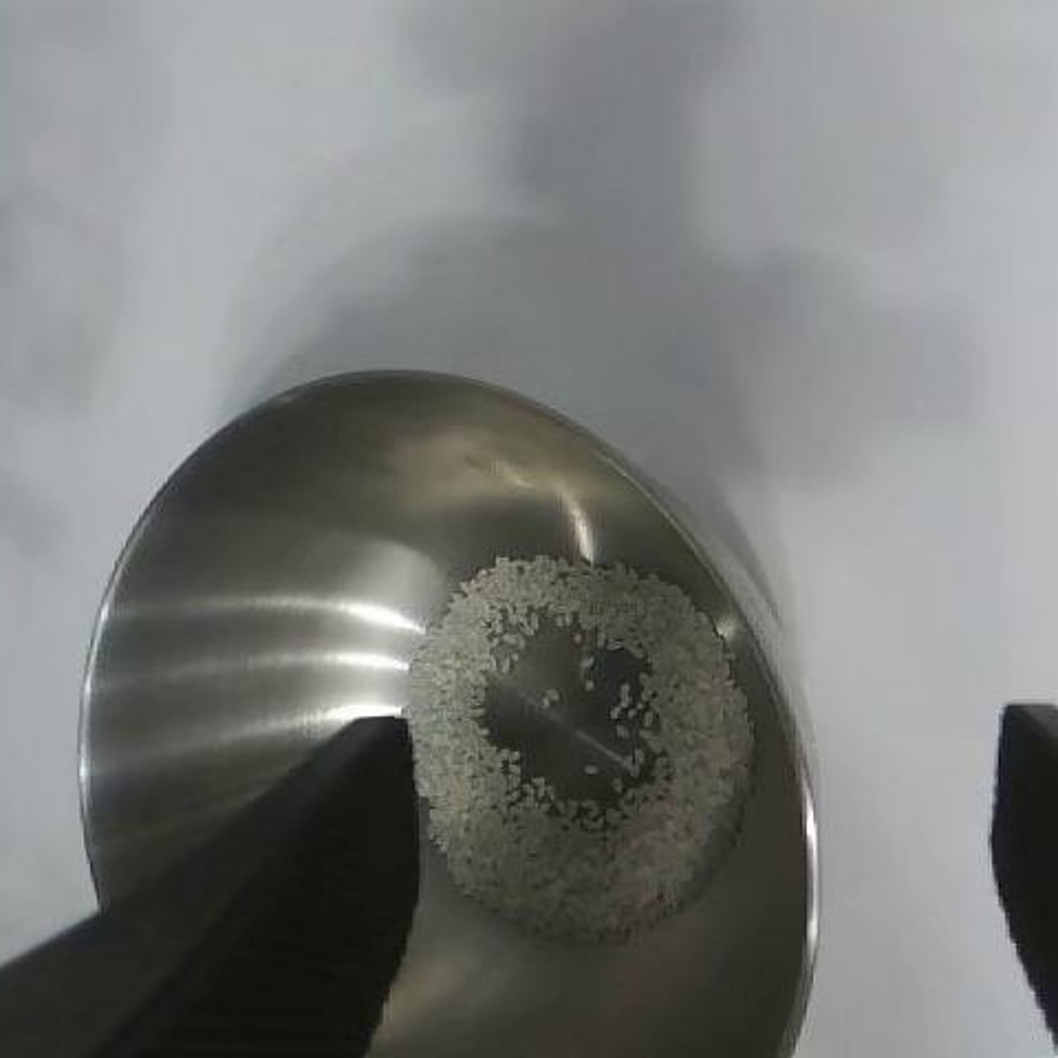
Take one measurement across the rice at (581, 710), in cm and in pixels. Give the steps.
Physical size ~ 10.7 cm
Opposite edges: (551, 936), (600, 567)
Size in the image = sqrt((600 - 551)**2 + (936 - 567)**2) = 372 px
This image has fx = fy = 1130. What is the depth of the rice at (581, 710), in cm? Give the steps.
Depth = focal length * physical size / size in the image = 1130 * 10.7 / 372 = 32.5 cm
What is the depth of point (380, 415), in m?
0.284
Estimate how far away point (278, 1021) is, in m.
0.086
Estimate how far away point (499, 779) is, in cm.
34.2
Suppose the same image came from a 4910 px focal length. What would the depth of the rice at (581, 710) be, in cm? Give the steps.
Depth = focal length * physical size / size in the image = 4910 * 10.7 / 372 = 141.2 cm
